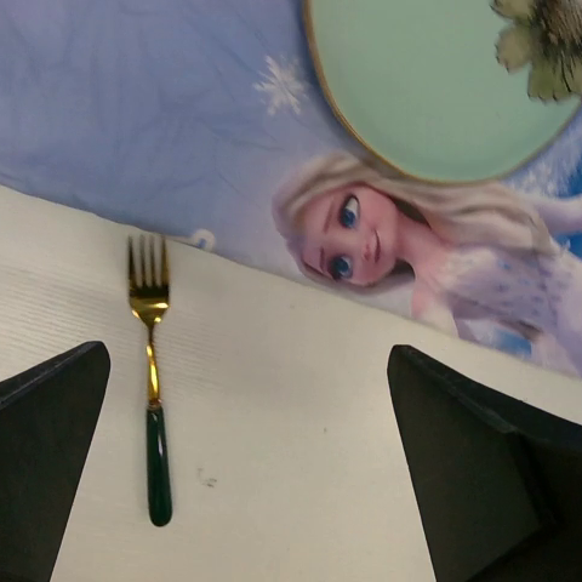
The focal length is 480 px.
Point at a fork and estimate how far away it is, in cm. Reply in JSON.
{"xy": [147, 285], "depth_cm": 27.8}
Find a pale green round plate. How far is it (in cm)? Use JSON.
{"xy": [417, 79], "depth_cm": 28.6}
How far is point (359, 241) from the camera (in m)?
0.299
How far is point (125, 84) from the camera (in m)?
0.252
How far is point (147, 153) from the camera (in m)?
0.260
